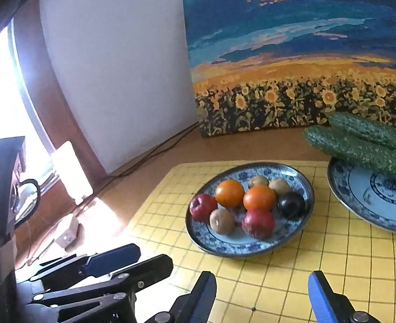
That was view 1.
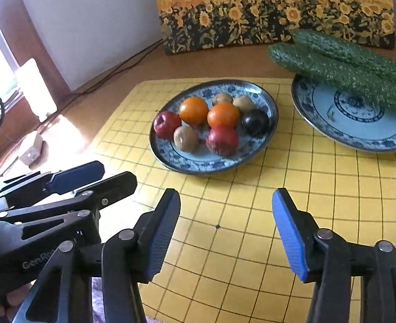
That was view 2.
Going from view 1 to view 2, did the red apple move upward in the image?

yes

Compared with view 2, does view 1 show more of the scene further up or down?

up

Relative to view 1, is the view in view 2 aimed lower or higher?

lower

